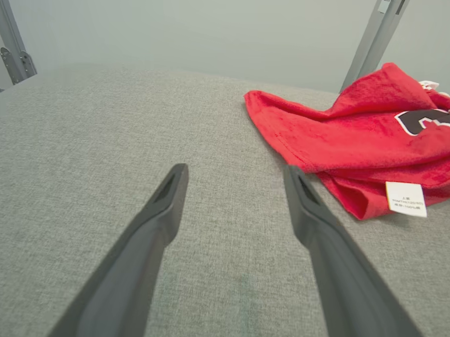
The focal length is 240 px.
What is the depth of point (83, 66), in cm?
38.8
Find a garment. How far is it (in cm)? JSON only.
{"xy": [397, 133], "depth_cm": 23.6}
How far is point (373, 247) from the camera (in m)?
0.18
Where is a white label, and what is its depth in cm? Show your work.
Pixel: (406, 202)
Edge pixels: (387, 198), (424, 200)
Size in the image = sqrt((424 - 387)^2 + (200 - 198)^2) = 37 px
Physical size: about 2.8 cm
Depth = focal length * physical size / size in the image = 240 * 2.8 / 37 = 18.2 cm
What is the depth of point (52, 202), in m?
0.18
